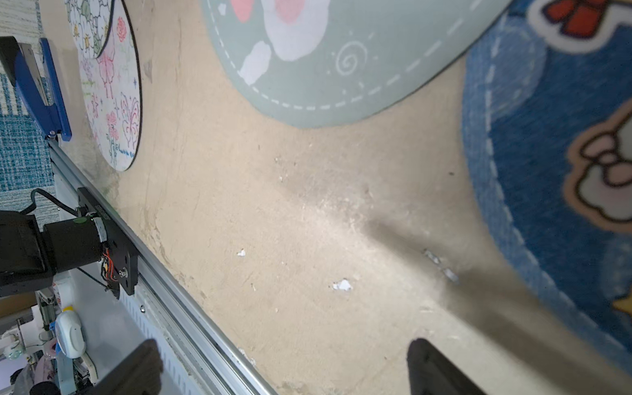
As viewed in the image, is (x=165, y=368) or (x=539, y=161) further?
(x=165, y=368)

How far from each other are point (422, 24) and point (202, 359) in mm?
298

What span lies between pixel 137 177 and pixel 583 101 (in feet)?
1.069

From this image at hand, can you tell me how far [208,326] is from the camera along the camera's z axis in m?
0.241

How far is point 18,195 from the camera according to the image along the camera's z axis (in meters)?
0.503

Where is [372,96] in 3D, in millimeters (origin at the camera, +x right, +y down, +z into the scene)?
(23, -39, 119)

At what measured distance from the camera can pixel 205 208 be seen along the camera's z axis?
20.7 cm

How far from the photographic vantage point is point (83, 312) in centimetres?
57.1

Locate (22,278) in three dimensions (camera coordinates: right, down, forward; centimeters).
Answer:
(-33.1, 8.5, 27.0)

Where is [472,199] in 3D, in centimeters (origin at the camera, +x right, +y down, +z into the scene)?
(5.5, 0.1, 10.6)

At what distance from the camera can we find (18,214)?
0.960 ft

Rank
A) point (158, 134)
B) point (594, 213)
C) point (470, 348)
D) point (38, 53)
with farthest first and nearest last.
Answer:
point (38, 53) → point (158, 134) → point (470, 348) → point (594, 213)

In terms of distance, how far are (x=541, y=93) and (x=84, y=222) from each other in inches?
18.04

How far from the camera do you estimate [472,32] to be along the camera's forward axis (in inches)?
3.81

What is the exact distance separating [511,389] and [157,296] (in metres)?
0.329

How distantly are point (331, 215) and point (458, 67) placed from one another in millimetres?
76

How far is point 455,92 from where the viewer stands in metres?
0.103

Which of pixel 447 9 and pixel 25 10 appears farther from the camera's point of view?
pixel 25 10

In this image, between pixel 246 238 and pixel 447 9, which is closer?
pixel 447 9

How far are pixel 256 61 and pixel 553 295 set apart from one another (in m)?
0.156

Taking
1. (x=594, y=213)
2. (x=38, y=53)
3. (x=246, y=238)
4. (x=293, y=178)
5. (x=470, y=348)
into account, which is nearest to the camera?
(x=594, y=213)

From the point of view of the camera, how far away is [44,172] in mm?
526

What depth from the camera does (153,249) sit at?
28.1 cm
